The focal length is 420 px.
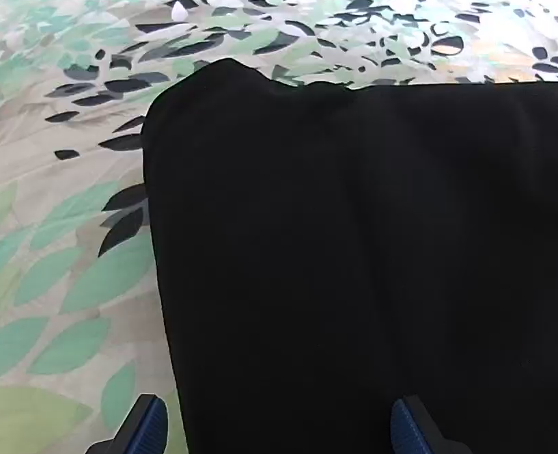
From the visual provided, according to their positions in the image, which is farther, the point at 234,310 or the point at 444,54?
the point at 444,54

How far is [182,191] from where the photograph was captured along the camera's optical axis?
0.17 m

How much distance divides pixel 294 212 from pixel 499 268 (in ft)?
0.26

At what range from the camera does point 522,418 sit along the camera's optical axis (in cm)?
10.6

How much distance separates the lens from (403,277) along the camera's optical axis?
0.450ft

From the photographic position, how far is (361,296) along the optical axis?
0.13 metres

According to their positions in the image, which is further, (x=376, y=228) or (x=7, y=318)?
(x=7, y=318)

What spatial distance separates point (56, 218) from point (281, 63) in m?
0.20

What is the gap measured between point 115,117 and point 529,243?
26.8cm

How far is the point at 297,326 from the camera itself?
0.13 meters

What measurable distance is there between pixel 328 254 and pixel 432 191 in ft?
0.17

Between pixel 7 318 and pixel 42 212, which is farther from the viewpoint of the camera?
pixel 42 212

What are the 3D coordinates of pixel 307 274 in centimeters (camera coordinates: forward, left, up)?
(14.1, -1.0, -1.6)

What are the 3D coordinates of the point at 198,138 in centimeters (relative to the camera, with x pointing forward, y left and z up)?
(19.1, 3.7, 4.2)

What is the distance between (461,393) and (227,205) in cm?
11.0

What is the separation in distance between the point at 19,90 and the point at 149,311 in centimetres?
29.7

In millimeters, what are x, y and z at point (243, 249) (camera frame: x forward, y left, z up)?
(152, 13, -8)

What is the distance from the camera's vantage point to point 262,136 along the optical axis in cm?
18.5

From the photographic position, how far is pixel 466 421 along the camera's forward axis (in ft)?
0.35

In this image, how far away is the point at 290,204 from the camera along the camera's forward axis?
6.27 inches

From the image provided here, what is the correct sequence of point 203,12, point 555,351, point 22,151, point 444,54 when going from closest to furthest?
point 555,351, point 22,151, point 444,54, point 203,12

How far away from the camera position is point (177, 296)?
14.8 cm

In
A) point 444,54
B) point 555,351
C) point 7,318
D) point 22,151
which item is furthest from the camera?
point 444,54
